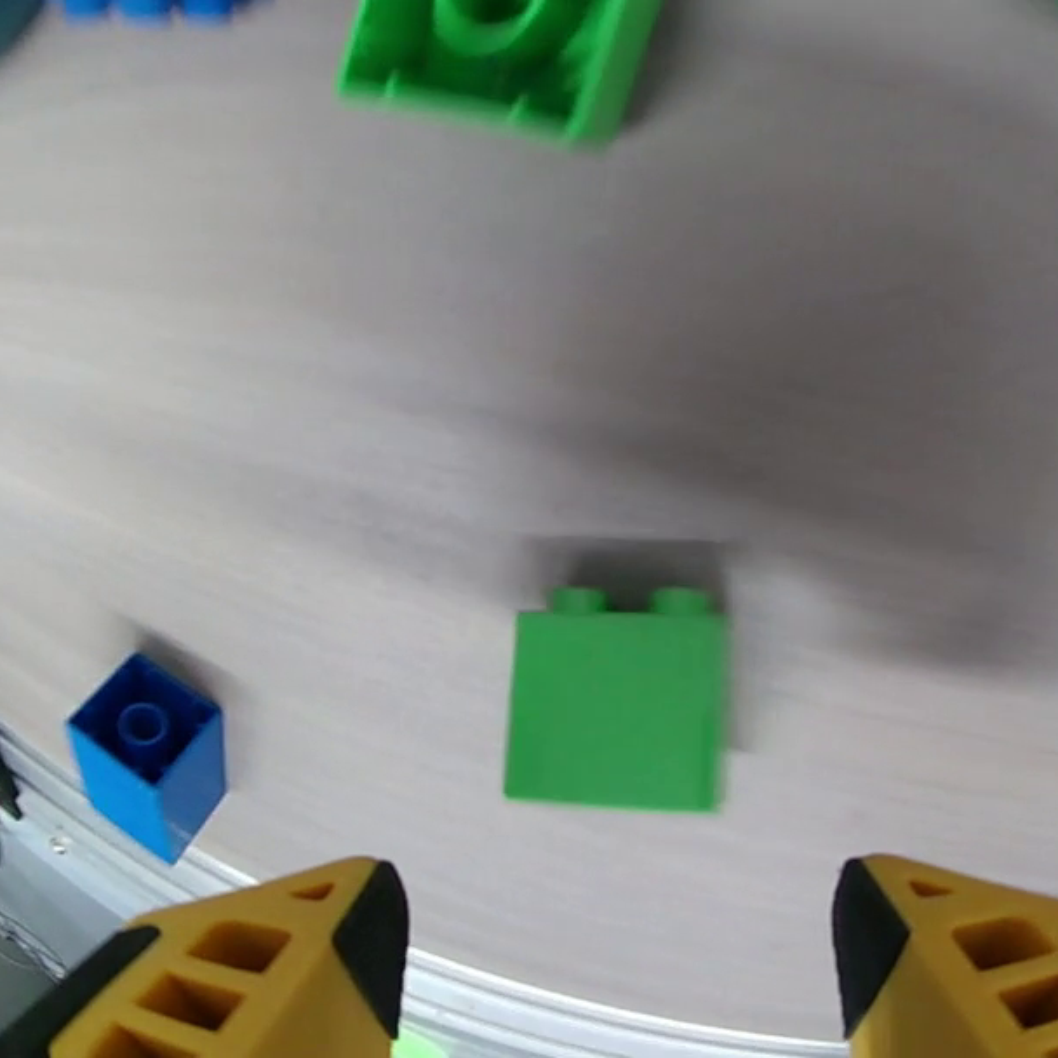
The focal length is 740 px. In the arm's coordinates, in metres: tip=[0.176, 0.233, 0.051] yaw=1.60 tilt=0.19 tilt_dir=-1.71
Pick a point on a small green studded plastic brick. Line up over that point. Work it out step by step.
Small green studded plastic brick: pixel (616, 709)
Spot straight below the gripper: (688, 715)
Error right in the picture ≈ -0.008 m
Error up in the picture ≈ 0.017 m
Picture right, in the arm's axes = (cos(yaw), sin(yaw)) = (cos(1.60), sin(1.60)) = (-0.029, 1.000)
Picture up, in the arm's axes = (-sin(yaw), cos(yaw)) = (-1.000, -0.029)
Move = error right × picture right + error up × picture up = -0.008 × (-0.029, 1.000) + 0.017 × (-1.000, -0.029) = (-0.017, -0.008) m
Goal = tip + move = (0.176, 0.233) + (-0.017, -0.008) = (0.159, 0.225) m
Length of the move = √((-0.017)² + (-0.008)²) = 0.019 m
Already lined up (within 0.02 m)? 0.019 < 0.02, so yes
